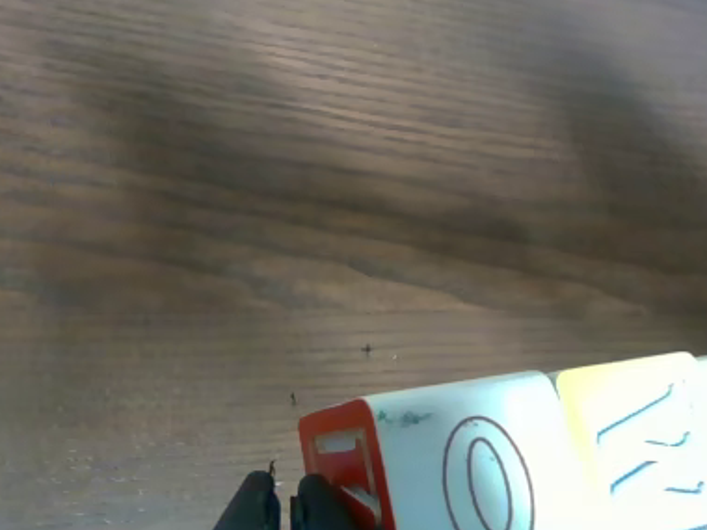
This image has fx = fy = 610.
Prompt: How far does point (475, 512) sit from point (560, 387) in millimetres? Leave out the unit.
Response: 23

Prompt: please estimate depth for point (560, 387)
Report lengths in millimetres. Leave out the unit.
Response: 90

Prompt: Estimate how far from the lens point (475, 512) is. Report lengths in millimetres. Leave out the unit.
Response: 78

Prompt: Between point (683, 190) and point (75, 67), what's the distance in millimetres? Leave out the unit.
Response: 319

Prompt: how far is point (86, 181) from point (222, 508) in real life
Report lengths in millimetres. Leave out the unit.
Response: 130

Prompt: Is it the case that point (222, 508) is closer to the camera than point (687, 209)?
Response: yes

